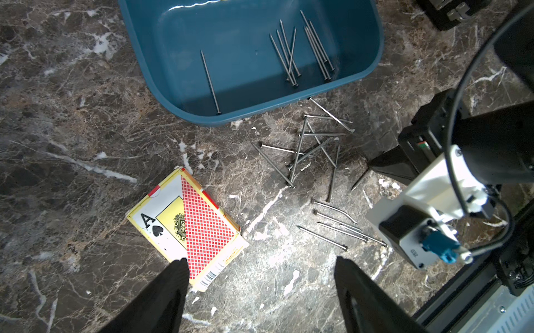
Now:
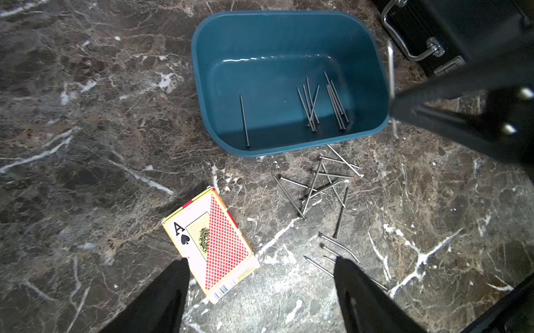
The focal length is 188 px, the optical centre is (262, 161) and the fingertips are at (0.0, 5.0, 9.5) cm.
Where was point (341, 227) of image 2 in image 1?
[333, 190]
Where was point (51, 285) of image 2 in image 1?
[10, 304]
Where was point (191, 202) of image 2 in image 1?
[158, 188]
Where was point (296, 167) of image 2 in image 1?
[278, 130]
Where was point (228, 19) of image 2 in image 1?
out of view
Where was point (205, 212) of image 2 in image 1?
[177, 197]
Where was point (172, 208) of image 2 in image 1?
[139, 198]
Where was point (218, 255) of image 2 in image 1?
[199, 241]
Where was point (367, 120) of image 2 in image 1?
[354, 63]
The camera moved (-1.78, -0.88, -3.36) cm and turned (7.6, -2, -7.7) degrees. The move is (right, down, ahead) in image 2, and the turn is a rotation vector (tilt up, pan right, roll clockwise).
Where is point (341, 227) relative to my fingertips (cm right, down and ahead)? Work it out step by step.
Same point in image 1: (333, 190)
Lens distortion: small
With the camera's turn undone = (333, 190) rotated by (-7.6, 2, 7.7) degrees = (337, 227)
Parallax in x = 337 - 341 = -4 px, too small to triangulate
Depth by eye ≈ 27.2 cm
Right of the camera ≈ 11.5 cm
Down from the camera ≈ 9.0 cm
Offset = (right, down, depth) - fingertips = (11.5, 9.0, 27.2) - (0.0, 5.0, 9.5) = (11.5, 4.0, 17.7) cm
Is that point where the fingertips would close? no
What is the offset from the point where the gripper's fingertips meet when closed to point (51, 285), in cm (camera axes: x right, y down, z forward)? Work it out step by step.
Same point in image 1: (10, 304)
Lens distortion: small
With the camera's turn undone = (10, 304) rotated by (-7.6, 2, 7.7) degrees = (-16, 301)
Parallax in x = -16 - 51 = -67 px
Pixels from centre = -16 - 262 = -278 px
Depth = (focal length · move right - pixels from centre · move ahead) / parallax = (188 · (-1.78) - (-278) · (-3.36)) / (-67) = (-334.64 - 934.08) / (-67) = -1268.72 / (-67) = 18.9 cm
Right of the camera ≈ -21.3 cm
Down from the camera ≈ 11.7 cm
Offset = (right, down, depth) - fingertips = (-21.3, 11.7, 18.9) - (0.0, 5.0, 9.5) = (-21.3, 6.7, 9.4) cm
Is that point where the fingertips would close? no
